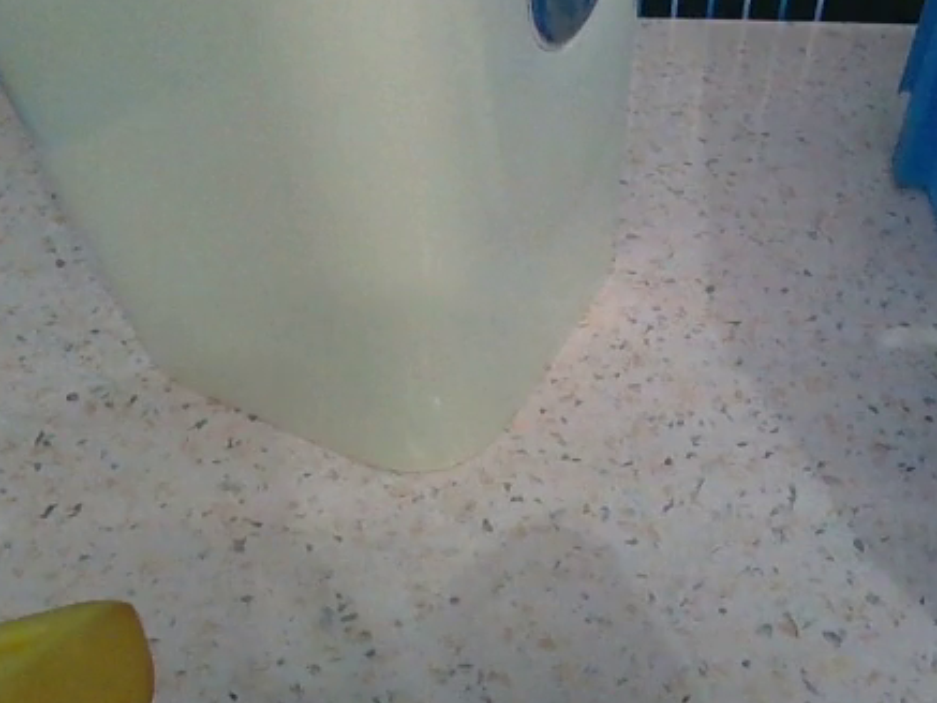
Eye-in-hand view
To land the fingertips on the cream holder at pixel (290, 112), translate the gripper 47 mm left, 43 mm up and 78 mm forward.
